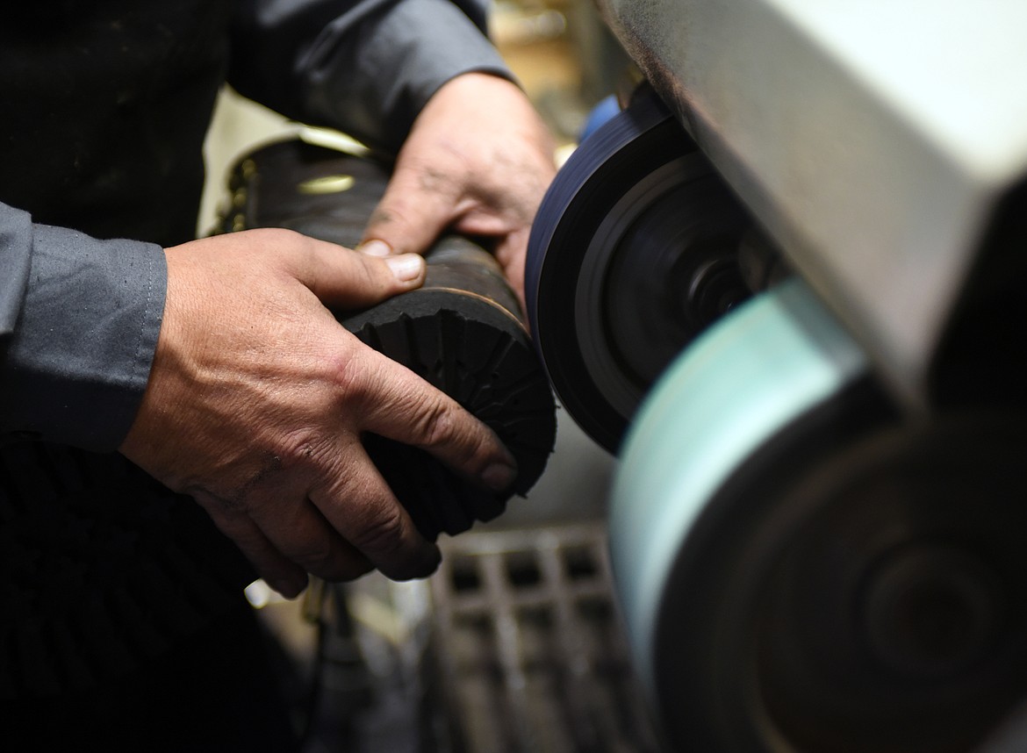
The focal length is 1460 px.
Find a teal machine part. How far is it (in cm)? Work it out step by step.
Location: (714, 434)
Edges: (622, 607), (810, 293)
Apparent size = √((810 - 622)² + (607 - 293)²) = 366 px
True size ≈ 12.8 cm
Distance = focal length × true size / apparent size = 1460 × 12.8 / 366 = 51.1 cm
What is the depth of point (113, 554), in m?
0.67
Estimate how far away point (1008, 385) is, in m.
0.48
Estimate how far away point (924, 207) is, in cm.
44.2
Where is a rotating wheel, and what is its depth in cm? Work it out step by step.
Location: (628, 263)
Edges: (587, 433), (668, 112)
Apparent size = √((668 - 587)² + (433 - 112)²) = 331 px
True size ≈ 15.3 cm
Distance = focal length × true size / apparent size = 1460 × 15.3 / 331 = 67.5 cm
